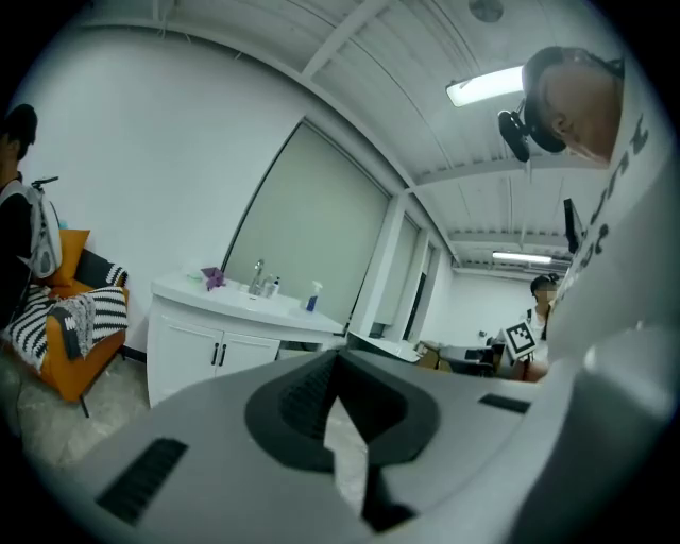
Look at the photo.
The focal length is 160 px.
Query: Is the vanity at x=214, y=341 less than 0.3 m out from the lens? True or false?
Result: False
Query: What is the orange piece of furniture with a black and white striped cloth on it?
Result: It is an armchair.
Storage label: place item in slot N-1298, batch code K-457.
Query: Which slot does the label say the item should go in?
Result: The item should go in slot N-1298.
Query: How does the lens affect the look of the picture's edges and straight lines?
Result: The wide fisheye lens darkens the corners and makes straight lines look curved.
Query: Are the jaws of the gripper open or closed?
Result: The gripper's jaws are partly open, with a gap between them.
Query: From the camera's point of view, which is nearer: the spot at pixel x=244, y=338 or the spot at pixel x=373, y=182? Use a full sentence.
Result: Of the spot at pixel x=244, y=338 and the spot at pixel x=373, y=182, the one in front from the camera's view is the spot at pixel x=244, y=338.
Query: Looking at this photo, what's the depth of the spot at pixel x=357, y=342? I need it in metres. Use a full sentence.
Result: The distance from the camera to the spot at pixel x=357, y=342 comes out to 1.34 m.
Query: Which is farther from the spot the photo was taken from, the spot at pixel x=432, y=300 or the spot at pixel x=253, y=311? Use a full sentence.
Result: Of the spot at pixel x=432, y=300 and the spot at pixel x=253, y=311, the camera is farther from the spot at pixel x=432, y=300.
